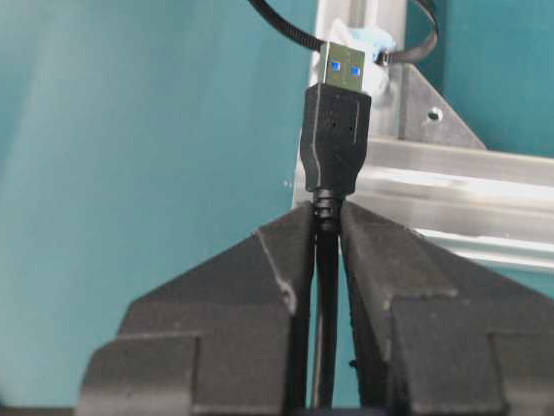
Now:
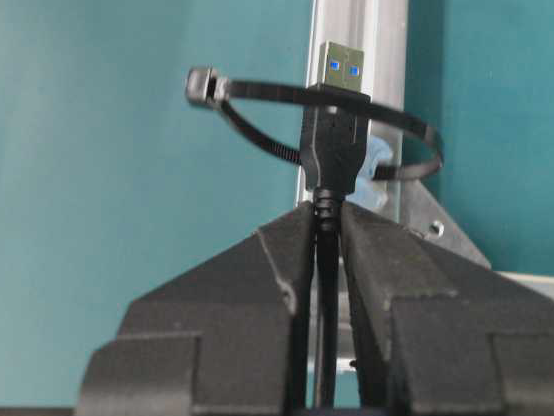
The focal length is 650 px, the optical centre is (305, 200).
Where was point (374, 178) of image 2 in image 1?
[377, 61]
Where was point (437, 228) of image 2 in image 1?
[436, 115]
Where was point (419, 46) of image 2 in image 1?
out of view
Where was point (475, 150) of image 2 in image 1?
[477, 60]
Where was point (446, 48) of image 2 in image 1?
out of view
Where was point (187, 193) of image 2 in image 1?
[206, 90]
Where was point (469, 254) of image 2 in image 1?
[466, 139]
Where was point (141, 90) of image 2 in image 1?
out of view
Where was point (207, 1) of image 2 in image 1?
out of view
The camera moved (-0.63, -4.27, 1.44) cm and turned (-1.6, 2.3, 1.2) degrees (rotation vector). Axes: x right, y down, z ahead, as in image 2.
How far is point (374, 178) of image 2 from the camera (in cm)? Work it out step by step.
In image 1: (377, 61)
Lens distortion: small
Without the rotation = (377, 61) rotated by (1.6, -2.3, -1.2) degrees = (348, 41)
Shift in y = 41 - 178 = -137 px
Pixels from centre = 41 - 200 = -159 px
Depth = (focal length * move down - pixels from centre * move ahead) / shift = (650 * (-4.27) - (-159) * 1.44) / (-137) = (-2775.5 - (-228.96)) / (-137) = -2546.54 / (-137) = 18.6 cm
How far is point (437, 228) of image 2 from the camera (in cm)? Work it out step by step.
In image 1: (436, 115)
Lens distortion: small
Without the rotation = (436, 115) rotated by (1.6, -2.3, -1.2) degrees = (408, 95)
Shift in y = 95 - 228 = -133 px
Pixels from centre = 95 - 200 = -105 px
Depth = (focal length * move down - pixels from centre * move ahead) / shift = (650 * (-4.27) - (-105) * 1.44) / (-133) = (-2775.5 - (-151.2)) / (-133) = -2624.3 / (-133) = 19.7 cm
